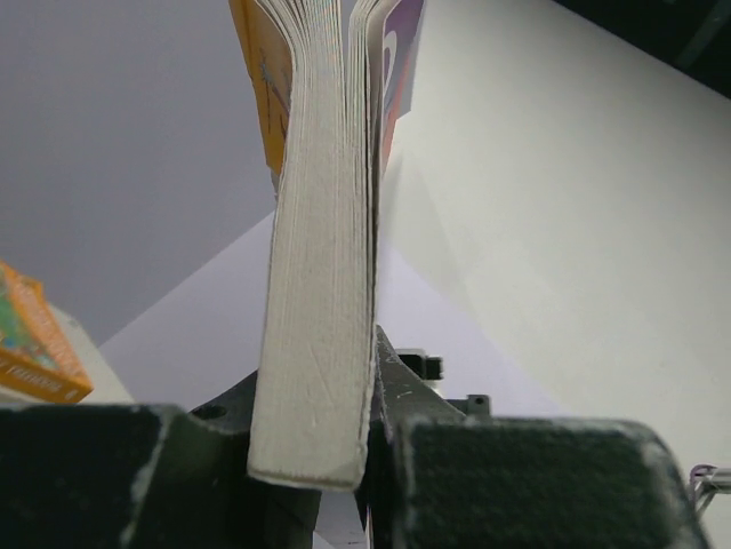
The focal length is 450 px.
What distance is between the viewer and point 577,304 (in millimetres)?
1065

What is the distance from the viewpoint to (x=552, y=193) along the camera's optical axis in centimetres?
119.1

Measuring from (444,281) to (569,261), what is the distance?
0.32 metres

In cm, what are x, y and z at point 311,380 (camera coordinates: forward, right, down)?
(6.5, -0.8, 1.5)

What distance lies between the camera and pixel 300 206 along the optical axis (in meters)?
0.07

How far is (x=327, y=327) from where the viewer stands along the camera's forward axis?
0.07 metres

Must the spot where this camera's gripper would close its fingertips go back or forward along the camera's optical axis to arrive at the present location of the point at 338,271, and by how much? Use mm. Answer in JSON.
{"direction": "back", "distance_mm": 78}

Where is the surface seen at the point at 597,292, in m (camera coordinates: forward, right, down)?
(1.078, 0.568, 0.036)

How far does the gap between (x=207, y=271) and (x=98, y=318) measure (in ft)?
0.78

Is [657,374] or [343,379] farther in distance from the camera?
[657,374]

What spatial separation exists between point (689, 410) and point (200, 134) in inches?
45.24

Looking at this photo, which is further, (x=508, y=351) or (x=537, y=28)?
(x=537, y=28)

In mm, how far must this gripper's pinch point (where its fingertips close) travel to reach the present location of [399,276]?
904

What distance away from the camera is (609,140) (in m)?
1.27

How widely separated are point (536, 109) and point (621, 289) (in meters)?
0.58

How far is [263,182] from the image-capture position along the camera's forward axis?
3.228 ft

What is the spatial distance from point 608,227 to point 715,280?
28.0cm

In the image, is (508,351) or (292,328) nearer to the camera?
(292,328)

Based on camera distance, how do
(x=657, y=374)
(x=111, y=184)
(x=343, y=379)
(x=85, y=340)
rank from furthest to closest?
(x=657, y=374), (x=111, y=184), (x=85, y=340), (x=343, y=379)

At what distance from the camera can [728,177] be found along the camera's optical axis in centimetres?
122.9

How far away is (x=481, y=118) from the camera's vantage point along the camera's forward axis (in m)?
1.29

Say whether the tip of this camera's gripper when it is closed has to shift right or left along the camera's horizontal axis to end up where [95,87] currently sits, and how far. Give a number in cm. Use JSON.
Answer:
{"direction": "left", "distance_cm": 36.0}

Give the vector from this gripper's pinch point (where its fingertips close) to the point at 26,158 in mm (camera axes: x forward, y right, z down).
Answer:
(448, -450, -178)

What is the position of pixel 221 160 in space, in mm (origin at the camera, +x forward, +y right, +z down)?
(851, -273, -222)

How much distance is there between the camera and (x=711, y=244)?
3.729 feet

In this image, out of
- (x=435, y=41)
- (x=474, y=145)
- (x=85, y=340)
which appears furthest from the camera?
(x=435, y=41)

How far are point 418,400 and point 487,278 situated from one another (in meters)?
1.05
